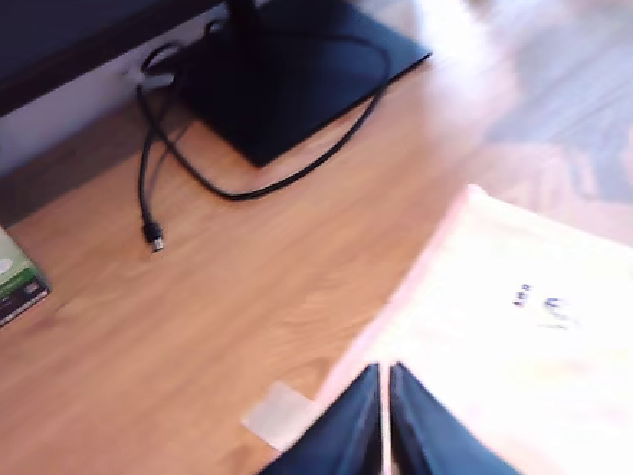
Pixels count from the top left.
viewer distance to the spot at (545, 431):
32 centimeters
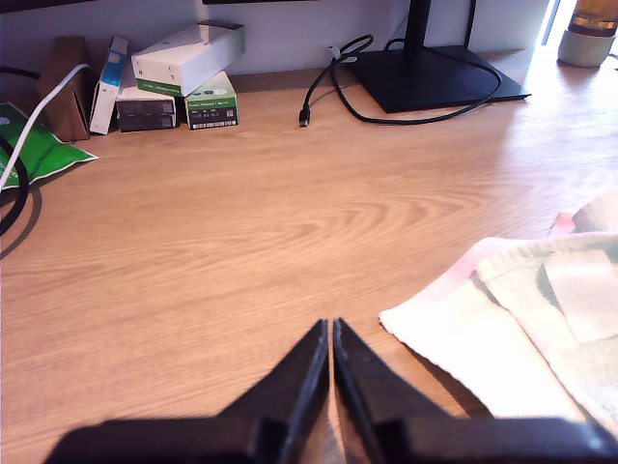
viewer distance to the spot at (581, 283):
27 centimeters
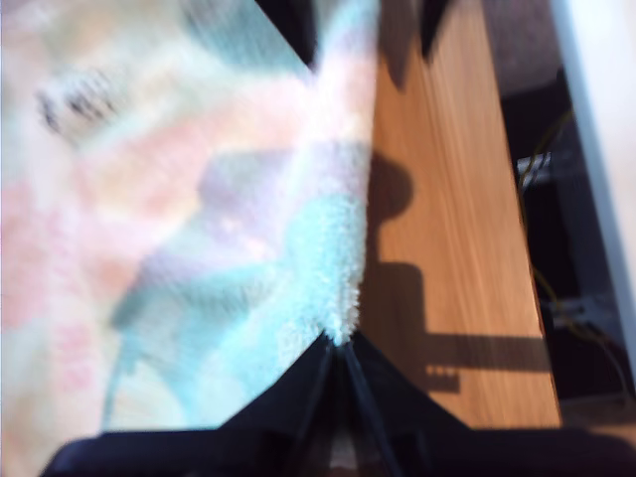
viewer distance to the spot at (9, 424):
23 centimeters
